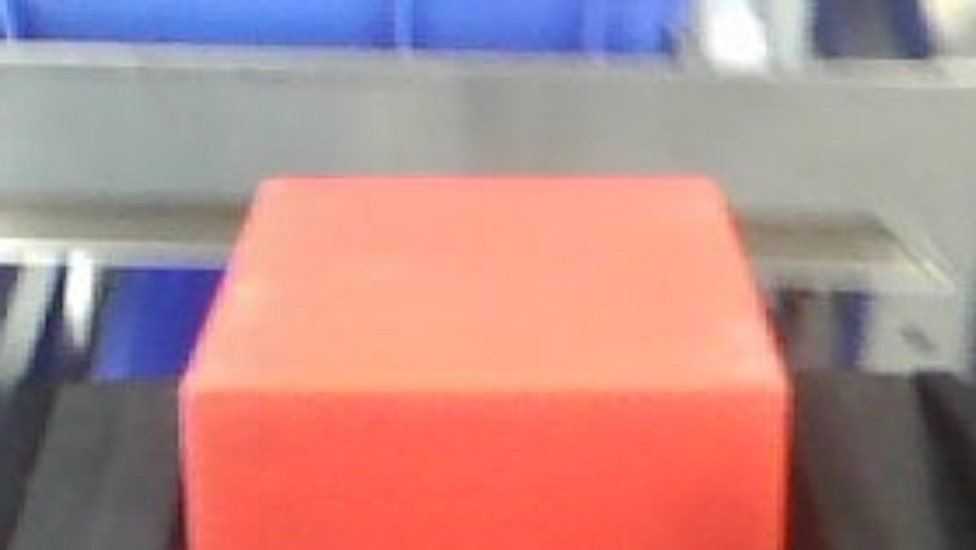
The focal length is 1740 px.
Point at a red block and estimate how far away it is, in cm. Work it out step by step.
Location: (488, 401)
Edges: (190, 534), (781, 534)
Apparent size = 781 − 190 = 591 px
Actual size ≈ 3.3 cm
Depth = focal length × actual size ÷ apparent size = 1740 × 3.3 ÷ 591 = 9.7 cm
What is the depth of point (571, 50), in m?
0.61
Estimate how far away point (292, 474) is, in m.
0.10
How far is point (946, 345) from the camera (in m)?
0.65
